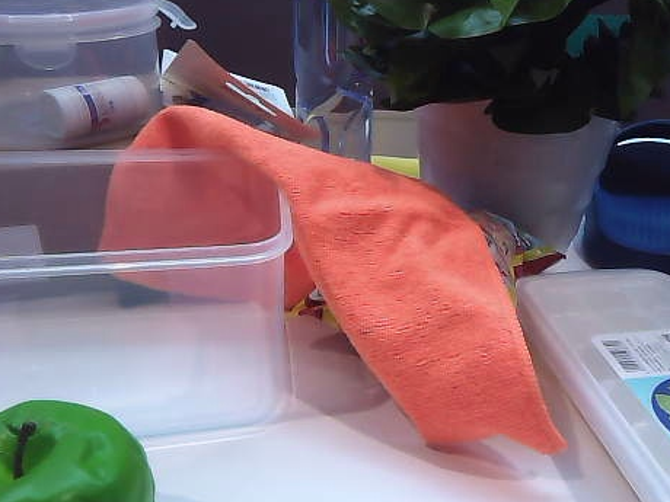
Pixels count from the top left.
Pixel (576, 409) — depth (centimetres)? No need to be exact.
34 cm
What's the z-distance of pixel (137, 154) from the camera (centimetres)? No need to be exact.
42 cm
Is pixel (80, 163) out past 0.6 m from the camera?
no
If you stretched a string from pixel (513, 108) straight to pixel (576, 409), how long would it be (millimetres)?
168 mm
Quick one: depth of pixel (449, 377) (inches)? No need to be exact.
12 in
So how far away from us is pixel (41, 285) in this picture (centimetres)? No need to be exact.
29 cm
